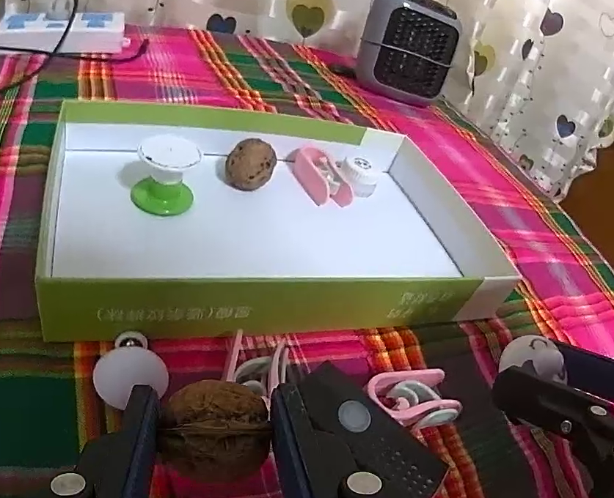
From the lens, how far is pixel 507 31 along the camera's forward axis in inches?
27.03

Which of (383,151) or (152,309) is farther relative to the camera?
(383,151)

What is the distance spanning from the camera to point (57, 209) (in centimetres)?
19.9

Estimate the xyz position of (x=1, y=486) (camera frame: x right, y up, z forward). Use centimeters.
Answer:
(-9.4, -7.6, 10.4)

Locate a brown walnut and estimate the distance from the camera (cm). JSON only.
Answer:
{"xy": [214, 434], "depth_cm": 10.3}

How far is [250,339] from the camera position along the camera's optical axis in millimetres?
186

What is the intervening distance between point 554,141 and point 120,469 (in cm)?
105.8

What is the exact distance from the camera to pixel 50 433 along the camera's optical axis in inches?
4.92

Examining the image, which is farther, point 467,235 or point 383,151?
point 383,151

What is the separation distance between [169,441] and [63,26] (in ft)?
1.37

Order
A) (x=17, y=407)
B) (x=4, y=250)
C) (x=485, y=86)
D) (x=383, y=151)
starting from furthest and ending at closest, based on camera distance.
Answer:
(x=485, y=86) > (x=383, y=151) > (x=4, y=250) > (x=17, y=407)

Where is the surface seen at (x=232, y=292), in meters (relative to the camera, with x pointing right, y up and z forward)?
(-0.027, -0.016, 0.161)

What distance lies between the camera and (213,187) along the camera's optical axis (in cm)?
25.7

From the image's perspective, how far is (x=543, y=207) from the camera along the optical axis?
43.9 cm

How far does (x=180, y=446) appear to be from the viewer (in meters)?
0.10

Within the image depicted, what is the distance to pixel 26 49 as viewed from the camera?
316 millimetres

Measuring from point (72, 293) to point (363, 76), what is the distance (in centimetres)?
44.7

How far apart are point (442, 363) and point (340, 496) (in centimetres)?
15.4
